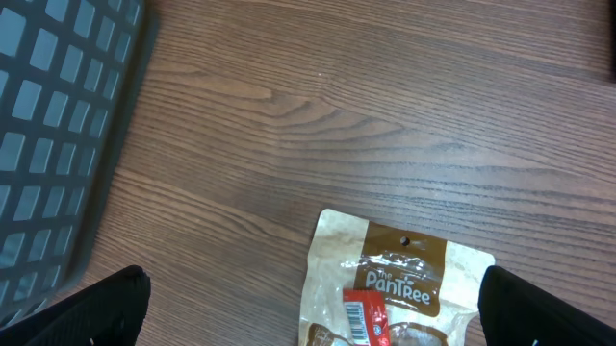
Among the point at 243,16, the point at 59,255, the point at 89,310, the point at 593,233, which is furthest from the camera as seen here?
the point at 243,16

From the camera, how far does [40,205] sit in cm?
24.9

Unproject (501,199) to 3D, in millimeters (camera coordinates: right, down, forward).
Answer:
(169, 22, 272)

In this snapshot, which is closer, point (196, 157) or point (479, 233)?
point (479, 233)

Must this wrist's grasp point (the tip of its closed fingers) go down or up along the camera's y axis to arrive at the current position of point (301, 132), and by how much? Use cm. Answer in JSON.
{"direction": "up", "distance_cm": 7.4}

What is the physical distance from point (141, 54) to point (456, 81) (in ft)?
1.04

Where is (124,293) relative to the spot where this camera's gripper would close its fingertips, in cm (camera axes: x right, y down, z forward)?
(-4.8, -0.2, -1.3)

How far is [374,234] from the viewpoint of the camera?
0.28m

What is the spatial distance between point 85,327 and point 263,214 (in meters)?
0.23

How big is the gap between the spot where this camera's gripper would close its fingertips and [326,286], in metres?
0.20

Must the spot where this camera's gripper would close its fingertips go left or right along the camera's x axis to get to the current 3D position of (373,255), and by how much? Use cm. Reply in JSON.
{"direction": "right", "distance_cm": 5.8}

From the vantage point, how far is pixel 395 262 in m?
0.27

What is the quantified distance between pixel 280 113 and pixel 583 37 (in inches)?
11.05

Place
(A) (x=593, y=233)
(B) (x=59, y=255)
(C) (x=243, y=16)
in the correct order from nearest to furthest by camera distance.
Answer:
1. (A) (x=593, y=233)
2. (B) (x=59, y=255)
3. (C) (x=243, y=16)

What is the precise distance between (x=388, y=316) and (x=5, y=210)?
29.9 cm

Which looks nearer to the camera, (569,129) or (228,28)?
(569,129)

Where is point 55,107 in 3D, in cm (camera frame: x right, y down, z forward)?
(-19.5, -5.1, 23.8)

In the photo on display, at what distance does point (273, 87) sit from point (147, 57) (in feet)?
0.48

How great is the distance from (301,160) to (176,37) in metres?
0.19

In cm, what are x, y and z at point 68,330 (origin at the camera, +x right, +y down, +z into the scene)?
(-5.0, 3.2, 6.4)

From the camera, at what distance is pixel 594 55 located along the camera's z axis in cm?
27.1

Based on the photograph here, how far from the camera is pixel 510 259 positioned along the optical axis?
0.27 m

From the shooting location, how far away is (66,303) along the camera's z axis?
6.8cm

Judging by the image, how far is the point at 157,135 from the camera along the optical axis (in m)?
0.33

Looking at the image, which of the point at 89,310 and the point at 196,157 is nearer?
the point at 89,310

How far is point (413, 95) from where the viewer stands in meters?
0.29

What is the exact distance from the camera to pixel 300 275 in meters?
0.29
